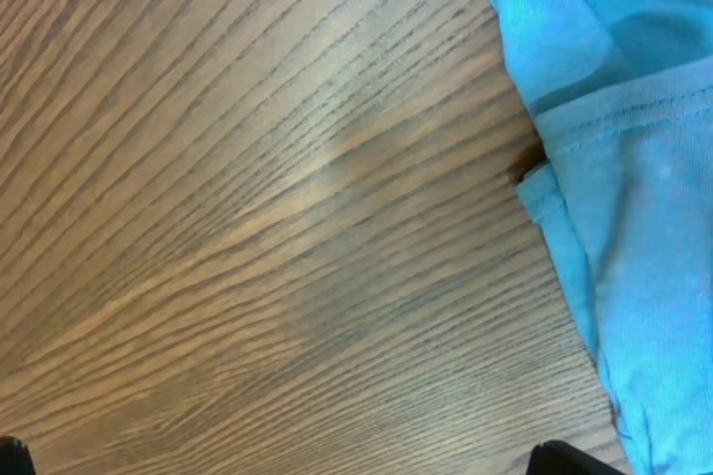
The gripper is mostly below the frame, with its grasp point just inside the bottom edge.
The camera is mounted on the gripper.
the cloth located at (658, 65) distance (gripper tips) (metres): 0.178
